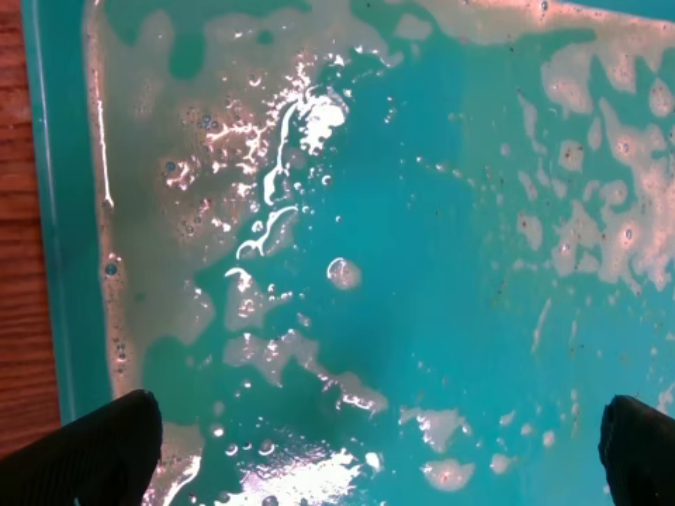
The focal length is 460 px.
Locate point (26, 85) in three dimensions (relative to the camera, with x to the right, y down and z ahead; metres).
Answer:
(-0.098, -0.053, 0.154)

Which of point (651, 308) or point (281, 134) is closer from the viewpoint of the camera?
point (281, 134)

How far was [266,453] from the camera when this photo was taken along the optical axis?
7.12 inches

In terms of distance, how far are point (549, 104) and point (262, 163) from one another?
0.139 metres

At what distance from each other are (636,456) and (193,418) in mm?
145

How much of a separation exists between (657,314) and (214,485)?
24.1cm

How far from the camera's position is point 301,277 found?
7.10 inches

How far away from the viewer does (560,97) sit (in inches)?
8.29

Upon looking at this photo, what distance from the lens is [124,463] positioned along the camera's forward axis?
0.285ft

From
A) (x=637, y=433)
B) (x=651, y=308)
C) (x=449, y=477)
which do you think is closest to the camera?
(x=637, y=433)

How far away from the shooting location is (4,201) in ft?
0.506

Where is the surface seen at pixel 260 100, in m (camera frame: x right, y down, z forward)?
(-0.028, -0.056, 0.172)

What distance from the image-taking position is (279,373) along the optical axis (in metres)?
0.180

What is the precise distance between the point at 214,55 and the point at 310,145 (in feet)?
0.149

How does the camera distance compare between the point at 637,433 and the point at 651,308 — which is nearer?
the point at 637,433

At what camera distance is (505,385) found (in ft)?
0.693

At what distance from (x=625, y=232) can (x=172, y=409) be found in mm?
230

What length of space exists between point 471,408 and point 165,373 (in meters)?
0.133

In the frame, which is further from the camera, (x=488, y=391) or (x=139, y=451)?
(x=488, y=391)

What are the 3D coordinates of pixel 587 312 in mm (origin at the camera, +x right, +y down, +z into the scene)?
(129, 31, 224)

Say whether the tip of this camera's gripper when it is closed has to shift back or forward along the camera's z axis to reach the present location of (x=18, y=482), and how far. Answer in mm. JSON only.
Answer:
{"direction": "back", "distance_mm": 31}

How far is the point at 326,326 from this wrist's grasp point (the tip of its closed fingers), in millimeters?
91

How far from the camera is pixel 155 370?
0.550 feet

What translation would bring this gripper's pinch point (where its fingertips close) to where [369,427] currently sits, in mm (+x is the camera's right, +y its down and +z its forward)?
(5, 40, 98)

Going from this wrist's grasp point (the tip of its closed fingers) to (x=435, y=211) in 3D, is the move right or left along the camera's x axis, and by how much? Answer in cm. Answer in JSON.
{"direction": "right", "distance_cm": 3.4}

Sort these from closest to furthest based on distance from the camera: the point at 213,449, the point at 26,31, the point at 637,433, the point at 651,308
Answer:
the point at 637,433, the point at 26,31, the point at 213,449, the point at 651,308

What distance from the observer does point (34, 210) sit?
0.514 ft
